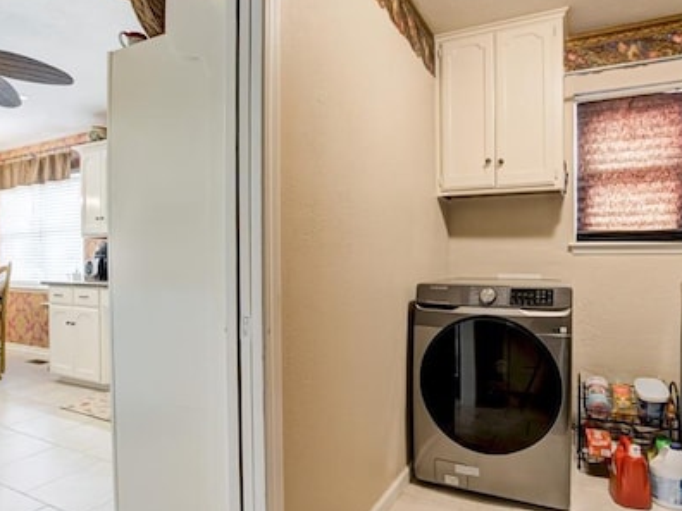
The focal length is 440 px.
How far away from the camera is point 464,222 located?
2648mm

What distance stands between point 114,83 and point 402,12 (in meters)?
1.25

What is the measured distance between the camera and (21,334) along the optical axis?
5.37 metres

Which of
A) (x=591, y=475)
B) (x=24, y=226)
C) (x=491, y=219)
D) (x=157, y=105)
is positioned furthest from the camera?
(x=24, y=226)

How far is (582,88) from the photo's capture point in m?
2.38

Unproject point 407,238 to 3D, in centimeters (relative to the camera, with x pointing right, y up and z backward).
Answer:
(32, 8, -204)

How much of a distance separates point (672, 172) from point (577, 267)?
2.20ft

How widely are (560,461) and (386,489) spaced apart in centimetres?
72

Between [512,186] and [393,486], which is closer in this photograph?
[393,486]

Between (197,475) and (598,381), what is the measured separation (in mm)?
1983

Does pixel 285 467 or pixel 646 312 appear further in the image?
pixel 646 312

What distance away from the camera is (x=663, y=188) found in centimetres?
221

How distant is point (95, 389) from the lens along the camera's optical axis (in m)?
3.80

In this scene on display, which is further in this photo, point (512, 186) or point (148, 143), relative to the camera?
point (512, 186)

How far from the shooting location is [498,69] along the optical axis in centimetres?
223

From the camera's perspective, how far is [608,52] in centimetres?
232

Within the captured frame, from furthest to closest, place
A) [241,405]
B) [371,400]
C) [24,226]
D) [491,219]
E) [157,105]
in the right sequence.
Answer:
[24,226] > [491,219] > [371,400] > [157,105] > [241,405]

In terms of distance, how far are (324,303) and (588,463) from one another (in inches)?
65.6

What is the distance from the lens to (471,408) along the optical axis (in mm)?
1905

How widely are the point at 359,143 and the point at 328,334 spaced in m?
0.69

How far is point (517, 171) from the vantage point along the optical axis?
2195 millimetres

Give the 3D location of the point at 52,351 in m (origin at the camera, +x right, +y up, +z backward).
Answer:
(-2.54, -0.87, -4.06)

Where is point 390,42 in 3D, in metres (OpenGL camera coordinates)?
(0.22, 0.89, -1.86)
